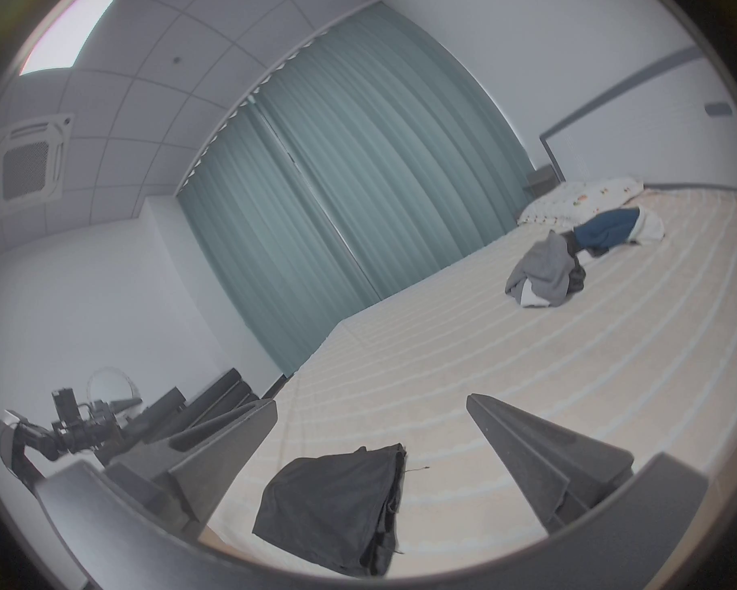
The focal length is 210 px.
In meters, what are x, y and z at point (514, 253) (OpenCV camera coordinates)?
(0.673, -0.191, 0.838)

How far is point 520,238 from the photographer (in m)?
0.96

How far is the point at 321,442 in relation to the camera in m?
0.47

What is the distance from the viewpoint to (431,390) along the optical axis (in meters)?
0.44

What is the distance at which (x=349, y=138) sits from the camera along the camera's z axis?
1456 mm

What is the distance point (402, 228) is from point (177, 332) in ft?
8.60

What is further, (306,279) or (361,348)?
(306,279)

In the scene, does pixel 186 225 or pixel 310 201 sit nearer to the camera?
pixel 310 201

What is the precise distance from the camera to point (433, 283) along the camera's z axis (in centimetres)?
118.8

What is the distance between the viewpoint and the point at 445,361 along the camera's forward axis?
51.0 centimetres

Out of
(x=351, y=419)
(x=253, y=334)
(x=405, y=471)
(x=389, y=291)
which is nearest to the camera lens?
(x=405, y=471)

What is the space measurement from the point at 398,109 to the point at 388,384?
186.2cm

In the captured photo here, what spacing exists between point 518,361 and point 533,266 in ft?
0.90

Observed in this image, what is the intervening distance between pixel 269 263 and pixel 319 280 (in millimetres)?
579

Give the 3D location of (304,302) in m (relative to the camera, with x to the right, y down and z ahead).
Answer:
(-0.632, 0.072, 2.028)

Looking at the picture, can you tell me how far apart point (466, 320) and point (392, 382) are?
30.2cm

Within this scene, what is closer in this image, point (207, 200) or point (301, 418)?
point (301, 418)

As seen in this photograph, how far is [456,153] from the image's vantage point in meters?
1.33

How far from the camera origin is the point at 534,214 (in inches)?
38.87

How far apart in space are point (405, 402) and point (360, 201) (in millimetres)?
1541

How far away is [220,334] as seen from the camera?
2003mm

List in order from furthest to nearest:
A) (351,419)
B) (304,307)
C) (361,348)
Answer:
1. (304,307)
2. (361,348)
3. (351,419)

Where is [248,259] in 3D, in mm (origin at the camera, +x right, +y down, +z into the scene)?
(-1289, -384, 2041)
